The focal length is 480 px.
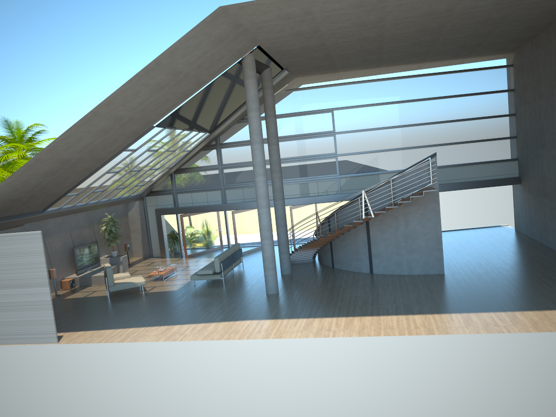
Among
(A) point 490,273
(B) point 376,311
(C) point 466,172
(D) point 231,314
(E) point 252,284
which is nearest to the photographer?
(B) point 376,311

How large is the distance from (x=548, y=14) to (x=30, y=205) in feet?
51.6

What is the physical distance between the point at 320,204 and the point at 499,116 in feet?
71.8

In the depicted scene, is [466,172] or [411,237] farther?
[466,172]

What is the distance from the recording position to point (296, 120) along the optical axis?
64.8ft

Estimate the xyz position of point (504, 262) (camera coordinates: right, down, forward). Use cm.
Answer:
(708, 169, 1507)

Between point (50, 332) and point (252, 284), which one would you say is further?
point (252, 284)

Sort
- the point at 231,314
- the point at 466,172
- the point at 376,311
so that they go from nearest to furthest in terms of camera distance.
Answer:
the point at 376,311 < the point at 231,314 < the point at 466,172

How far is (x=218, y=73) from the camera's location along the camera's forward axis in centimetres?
1349

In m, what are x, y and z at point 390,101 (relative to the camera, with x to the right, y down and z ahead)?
(4.53, -4.31, 19.36)

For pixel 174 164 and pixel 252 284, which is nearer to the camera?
pixel 252 284

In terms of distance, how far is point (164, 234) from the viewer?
21919 mm

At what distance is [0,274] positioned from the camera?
11.8 m

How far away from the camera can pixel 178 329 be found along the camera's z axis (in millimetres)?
11808

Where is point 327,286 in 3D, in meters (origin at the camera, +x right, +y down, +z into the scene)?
(1.48, 2.32, 14.36)

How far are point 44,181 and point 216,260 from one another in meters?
5.68

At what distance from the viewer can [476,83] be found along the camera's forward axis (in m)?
19.2

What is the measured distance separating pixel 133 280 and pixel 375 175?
402 inches

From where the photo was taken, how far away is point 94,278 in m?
17.7

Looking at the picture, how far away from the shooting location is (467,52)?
58.3ft

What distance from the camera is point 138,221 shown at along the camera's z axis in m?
22.7

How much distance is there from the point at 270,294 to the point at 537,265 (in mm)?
7973

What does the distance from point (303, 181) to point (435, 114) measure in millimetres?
5926
